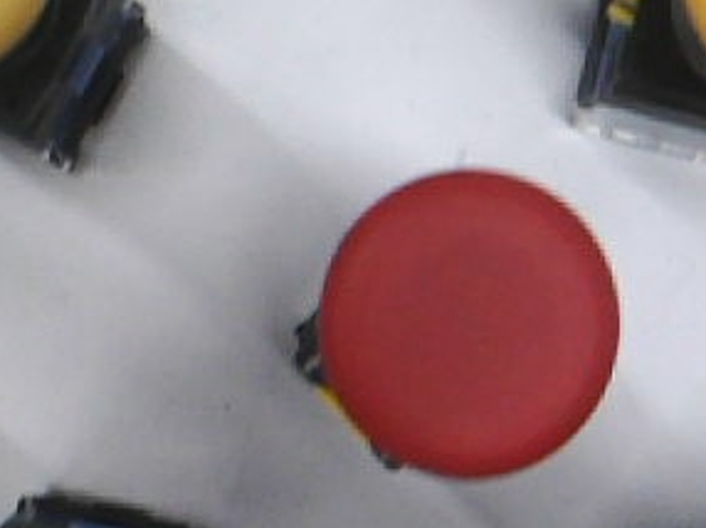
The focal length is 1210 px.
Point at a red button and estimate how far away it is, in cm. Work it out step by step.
Location: (467, 299)
Edges: (470, 171), (470, 474)
Apparent size = 474 − 171 = 303 px
True size ≈ 3.8 cm
Distance = focal length × true size ÷ apparent size = 1210 × 3.8 ÷ 303 = 15.2 cm
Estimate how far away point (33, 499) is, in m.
0.213
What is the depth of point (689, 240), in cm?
23.1
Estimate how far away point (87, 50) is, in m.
0.184
